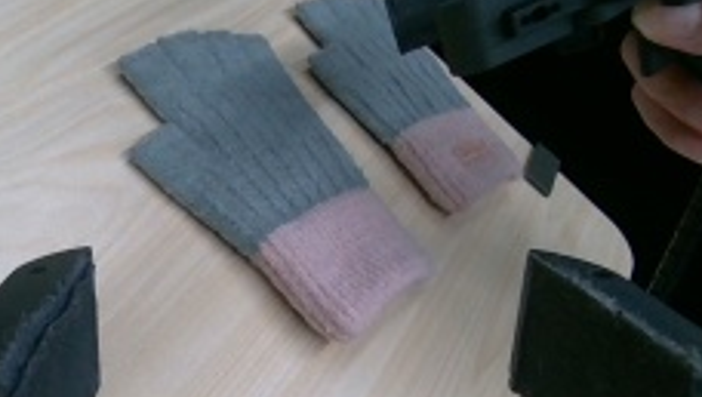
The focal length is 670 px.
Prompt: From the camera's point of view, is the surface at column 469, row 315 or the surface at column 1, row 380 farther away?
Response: surface at column 469, row 315

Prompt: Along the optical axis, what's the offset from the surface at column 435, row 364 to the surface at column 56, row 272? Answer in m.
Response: -0.211

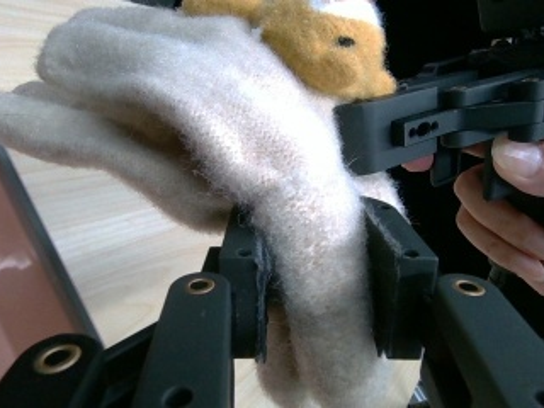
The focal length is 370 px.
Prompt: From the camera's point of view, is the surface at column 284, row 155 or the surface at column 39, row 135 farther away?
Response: surface at column 39, row 135

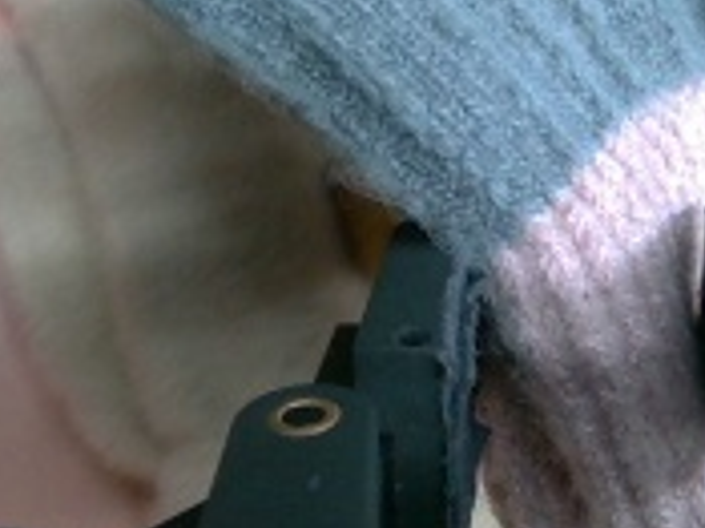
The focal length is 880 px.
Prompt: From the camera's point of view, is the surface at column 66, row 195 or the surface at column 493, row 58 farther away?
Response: surface at column 66, row 195

